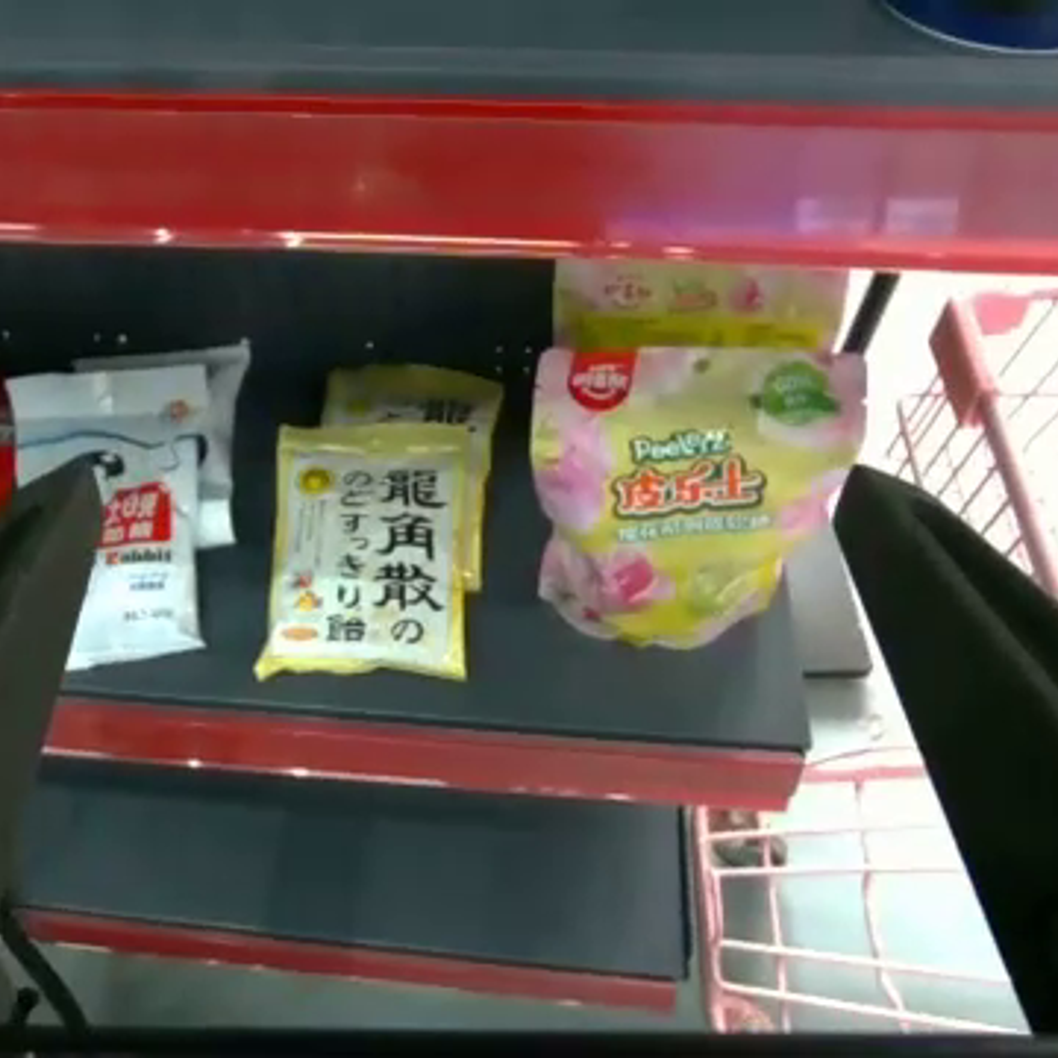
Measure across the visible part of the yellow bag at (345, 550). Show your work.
Actual size ≈ 12.0 cm
Edges: (273, 550), (455, 552)
Size in pixels = √((455 - 273)² + (552 - 550)²) = 182 px
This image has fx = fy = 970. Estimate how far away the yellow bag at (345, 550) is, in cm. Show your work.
Depth = focal length × actual size / size in pixels = 970 × 12.0 / 182 = 64.0 cm
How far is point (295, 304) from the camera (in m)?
0.71
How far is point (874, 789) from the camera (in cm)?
99.3
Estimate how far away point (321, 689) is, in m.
0.60
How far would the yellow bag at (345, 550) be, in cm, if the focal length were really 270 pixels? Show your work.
Depth = focal length × actual size / size in pixels = 270 × 12.0 / 182 = 17.8 cm
